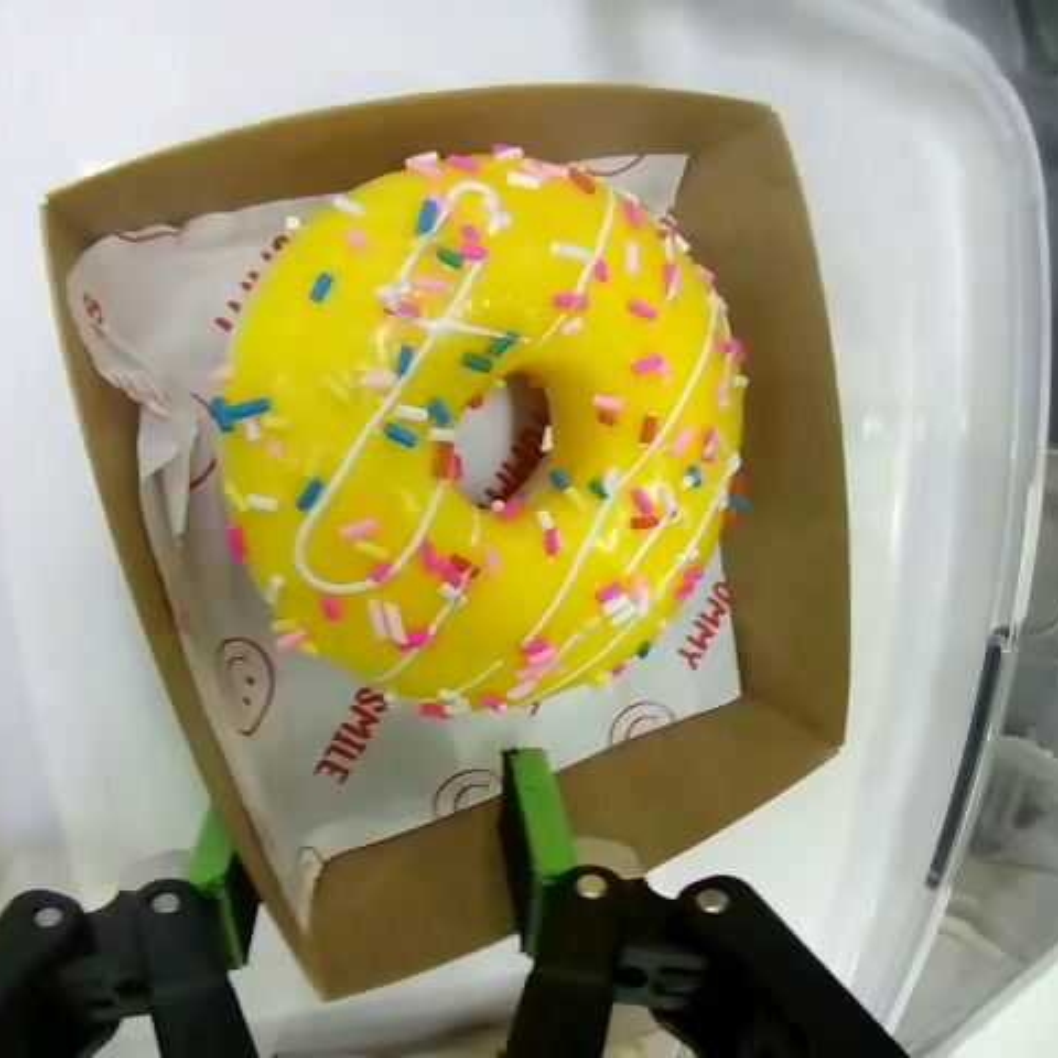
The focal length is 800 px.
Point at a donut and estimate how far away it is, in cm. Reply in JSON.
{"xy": [463, 274], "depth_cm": 10.6}
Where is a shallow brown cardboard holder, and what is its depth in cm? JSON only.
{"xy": [408, 902], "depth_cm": 14.3}
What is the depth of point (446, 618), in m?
0.116
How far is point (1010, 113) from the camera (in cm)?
16.6
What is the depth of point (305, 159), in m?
0.110
